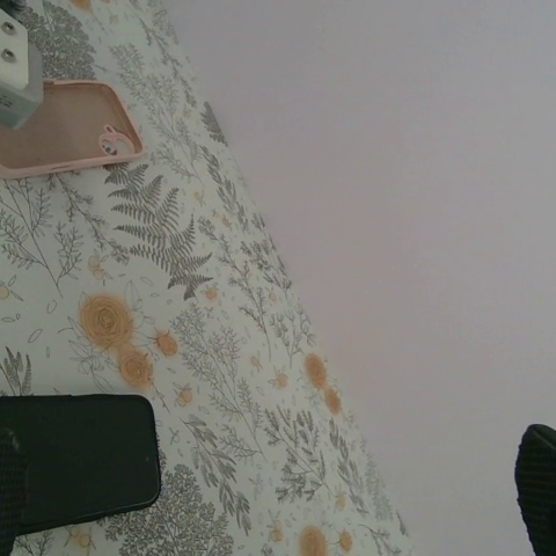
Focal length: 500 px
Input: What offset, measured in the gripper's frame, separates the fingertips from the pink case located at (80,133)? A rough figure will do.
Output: 166 millimetres left / 6 millimetres up / 351 millimetres forward
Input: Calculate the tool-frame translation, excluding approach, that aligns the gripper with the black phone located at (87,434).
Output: 120 millimetres left / 152 millimetres down
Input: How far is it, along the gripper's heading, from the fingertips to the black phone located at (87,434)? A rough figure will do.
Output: About 170 millimetres
